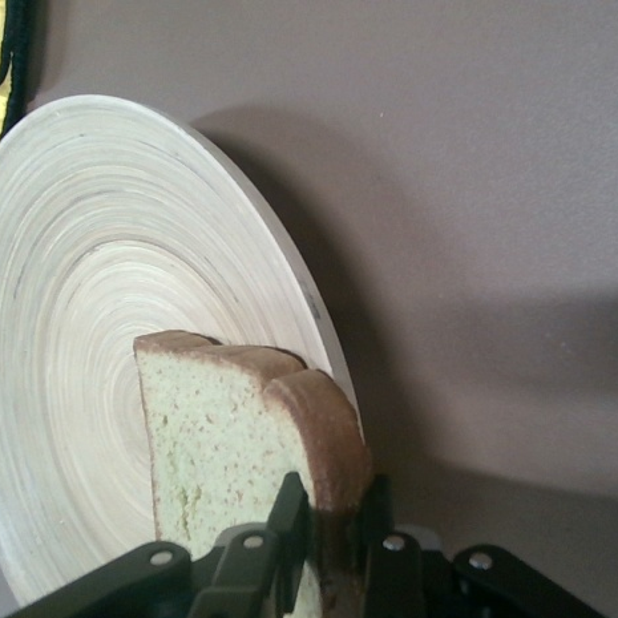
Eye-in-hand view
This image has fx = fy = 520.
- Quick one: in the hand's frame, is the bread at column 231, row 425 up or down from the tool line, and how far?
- 0.025 m up
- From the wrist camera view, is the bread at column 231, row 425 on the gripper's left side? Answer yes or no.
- Yes
